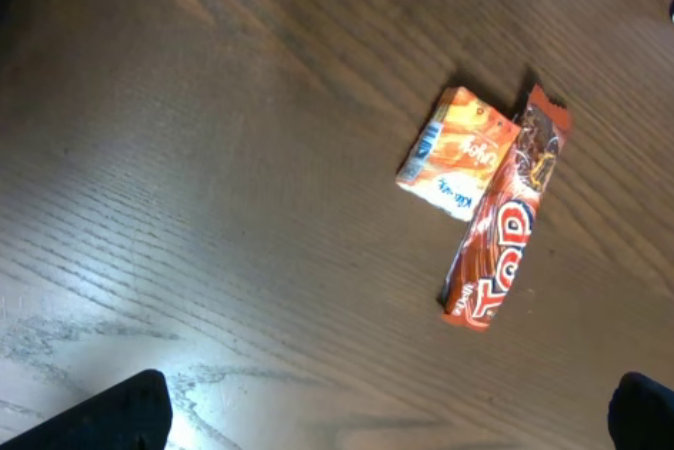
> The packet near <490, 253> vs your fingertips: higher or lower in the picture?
Higher
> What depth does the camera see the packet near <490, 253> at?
~32.8 cm
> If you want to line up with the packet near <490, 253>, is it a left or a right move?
Right
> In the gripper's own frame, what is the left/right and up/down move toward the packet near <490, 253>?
Right 7.3 cm and down 8.4 cm
